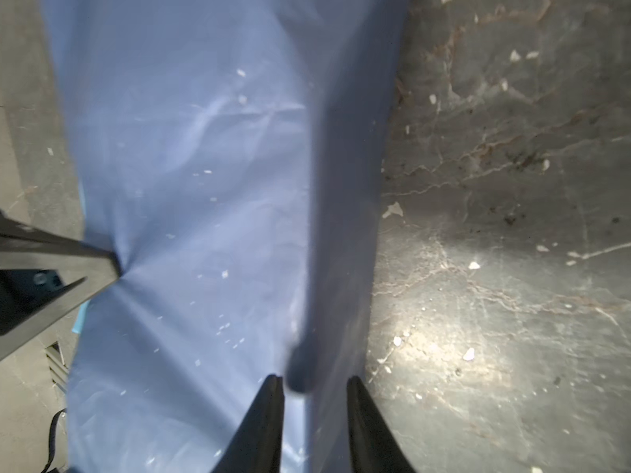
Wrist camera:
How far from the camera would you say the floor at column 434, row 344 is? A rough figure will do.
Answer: Approximately 147 millimetres.
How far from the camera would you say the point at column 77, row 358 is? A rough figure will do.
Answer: Approximately 149 millimetres.
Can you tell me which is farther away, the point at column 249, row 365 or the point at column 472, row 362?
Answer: The point at column 472, row 362.
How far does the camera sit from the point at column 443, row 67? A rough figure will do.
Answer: Approximately 120 millimetres.
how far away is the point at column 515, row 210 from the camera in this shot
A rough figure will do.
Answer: Approximately 117 millimetres.
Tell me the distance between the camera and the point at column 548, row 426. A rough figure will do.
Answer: Approximately 127 millimetres.
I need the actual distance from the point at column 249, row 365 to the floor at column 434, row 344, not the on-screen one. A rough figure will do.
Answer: Approximately 101 millimetres.
